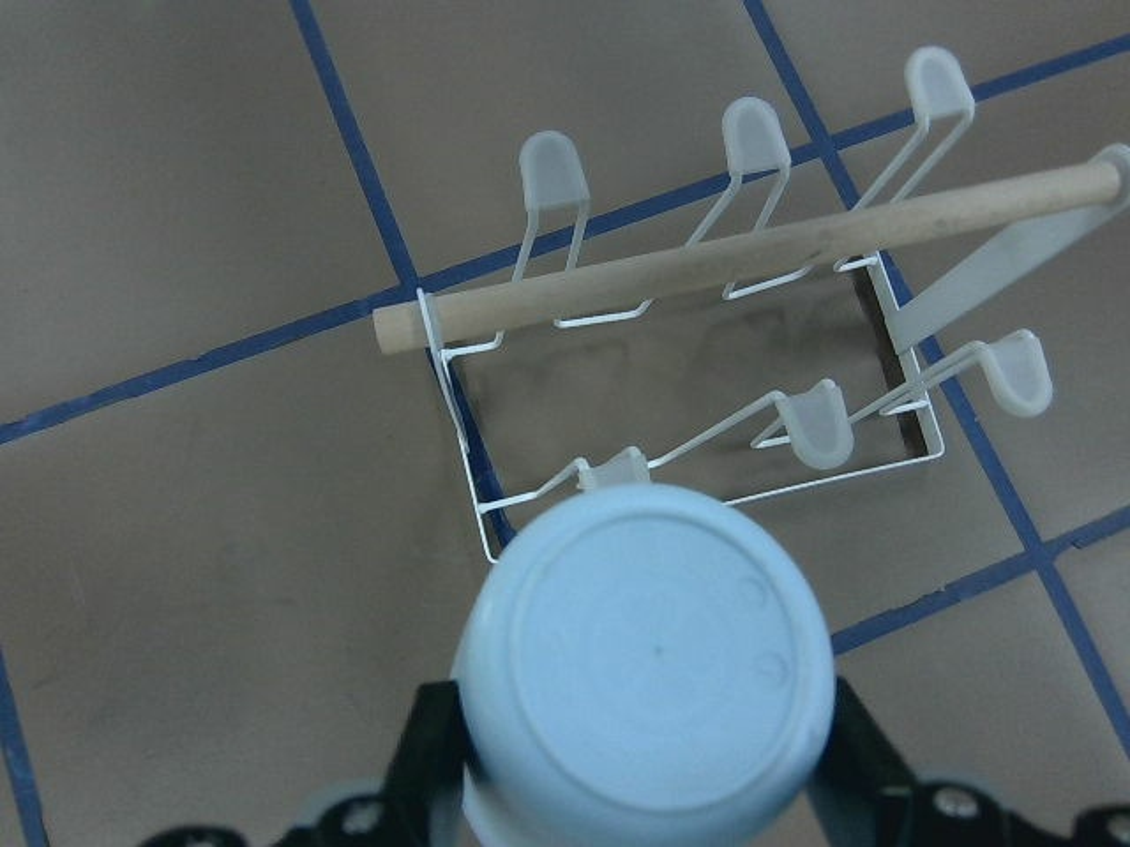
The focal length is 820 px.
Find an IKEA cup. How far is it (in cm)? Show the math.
Position in the image: (647, 671)
Opposite edges: (454, 665), (834, 665)
Size in the image = 834 - 454 = 380 px
True size ≈ 6.4 cm
Depth = focal length · true size / size in the image = 820 · 6.4 / 380 = 13.8 cm
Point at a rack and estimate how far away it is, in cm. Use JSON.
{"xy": [555, 175], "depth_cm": 26.5}
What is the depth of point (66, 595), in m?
0.378
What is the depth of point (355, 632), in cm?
38.0
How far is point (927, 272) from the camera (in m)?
0.428
